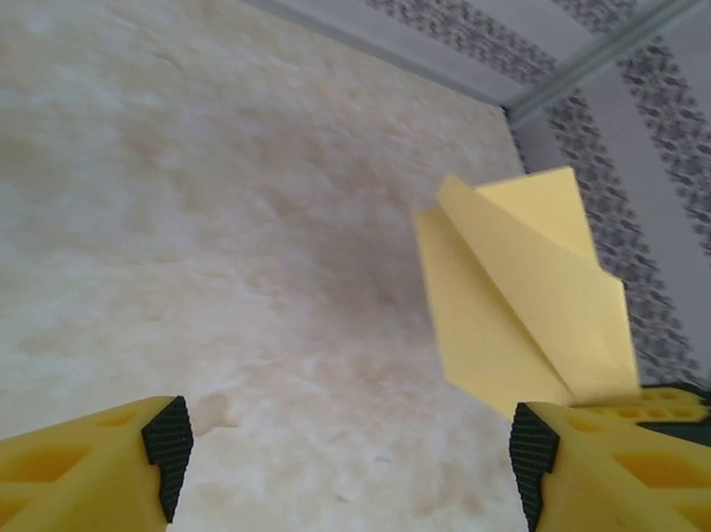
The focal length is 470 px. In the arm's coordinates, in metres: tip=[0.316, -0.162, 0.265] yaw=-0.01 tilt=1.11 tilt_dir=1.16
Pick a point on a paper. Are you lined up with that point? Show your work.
Paper: at (529, 316)
Where the gripper would land if it went straight down: (78, 479)
Offset right in the picture ≈ 0.152 m
Offset up in the picture ≈ 0.075 m
Picture right, in the arm's axes = (cos(yaw), sin(yaw)) = (cos(-0.01), sin(-0.01)) = (1.000, -0.010)
Picture up, in the arm's axes = (-sin(yaw), cos(yaw)) = (0.010, 1.000)
Move = offset right · picture right + offset up · picture up = 0.152 · (1.000, -0.010) + 0.075 · (0.010, 1.000) = (0.153, 0.073) m
Goal = tip + move = (0.316, -0.162) + (0.153, 0.073) = (0.469, -0.089) m
Distance to move = √(0.153² + 0.073²) = 0.170 m
Lined up (within 0.02 m)? 0.170 ≥ 0.02, so no
